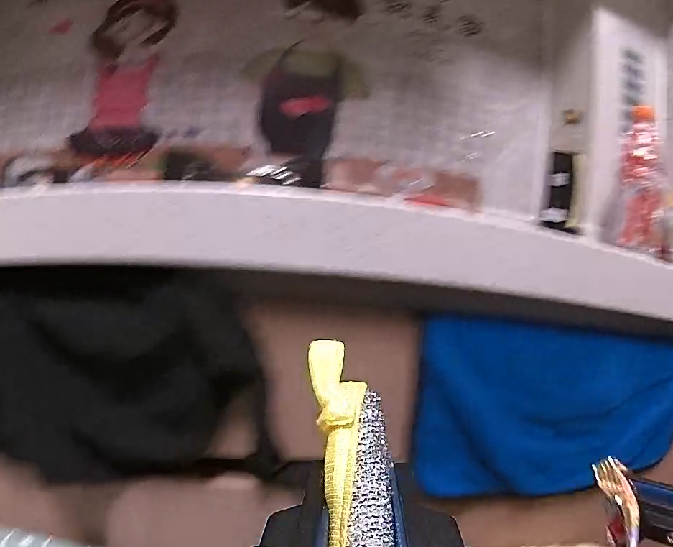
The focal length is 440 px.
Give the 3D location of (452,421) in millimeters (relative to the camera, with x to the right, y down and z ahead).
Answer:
(95, 120, 340)

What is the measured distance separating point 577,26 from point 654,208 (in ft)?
1.553

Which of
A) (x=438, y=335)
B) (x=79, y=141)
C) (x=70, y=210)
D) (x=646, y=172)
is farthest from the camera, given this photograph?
(x=79, y=141)

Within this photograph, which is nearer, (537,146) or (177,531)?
(177,531)

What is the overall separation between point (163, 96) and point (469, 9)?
688 millimetres

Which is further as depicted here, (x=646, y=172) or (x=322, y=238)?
(x=646, y=172)

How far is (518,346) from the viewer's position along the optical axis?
34.1 centimetres

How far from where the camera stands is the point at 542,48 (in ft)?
2.914

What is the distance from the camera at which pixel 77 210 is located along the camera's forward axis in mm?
270

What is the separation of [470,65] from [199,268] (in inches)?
32.77

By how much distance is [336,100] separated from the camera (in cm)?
86.0

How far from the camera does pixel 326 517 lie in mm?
91

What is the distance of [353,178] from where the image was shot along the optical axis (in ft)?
2.907

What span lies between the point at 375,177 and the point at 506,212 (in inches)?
11.96

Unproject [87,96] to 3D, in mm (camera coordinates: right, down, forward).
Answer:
(-529, -404, 790)

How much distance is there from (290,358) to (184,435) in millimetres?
105

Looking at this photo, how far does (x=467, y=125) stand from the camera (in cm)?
89.6

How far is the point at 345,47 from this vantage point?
845mm

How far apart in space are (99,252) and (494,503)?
0.412m

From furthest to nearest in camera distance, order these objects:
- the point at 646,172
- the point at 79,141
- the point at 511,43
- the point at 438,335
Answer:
the point at 511,43, the point at 79,141, the point at 646,172, the point at 438,335

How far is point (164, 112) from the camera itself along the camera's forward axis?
82.0 centimetres

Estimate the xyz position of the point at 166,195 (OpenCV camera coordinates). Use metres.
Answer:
(-0.112, -0.055, 0.277)

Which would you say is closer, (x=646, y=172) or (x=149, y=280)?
(x=149, y=280)
